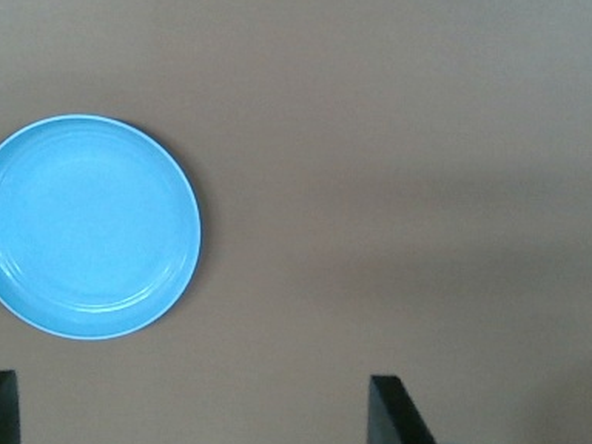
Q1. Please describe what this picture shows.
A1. The picture shows a round blue plate resting on a plain brownish-grey surface, with dark gripper fingers visible along the bottom edge.

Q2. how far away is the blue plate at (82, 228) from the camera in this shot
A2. Somewhere near 512 mm.

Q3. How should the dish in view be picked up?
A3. It should be grasped gently by its rim and kept level while it is lifted.

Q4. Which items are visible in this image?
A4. A blue plate and parts of two dark gripper fingers are visible.

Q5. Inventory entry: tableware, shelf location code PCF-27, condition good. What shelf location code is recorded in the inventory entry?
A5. The recorded shelf location code is PCF-27.

